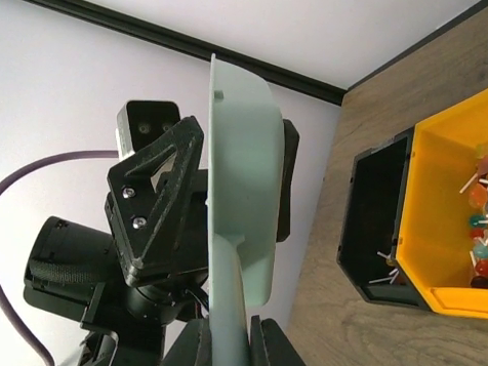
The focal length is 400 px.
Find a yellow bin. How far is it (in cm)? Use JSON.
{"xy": [435, 247], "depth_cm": 37.2}
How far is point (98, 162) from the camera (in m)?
0.790
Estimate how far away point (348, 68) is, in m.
0.771
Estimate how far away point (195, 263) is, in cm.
23.8
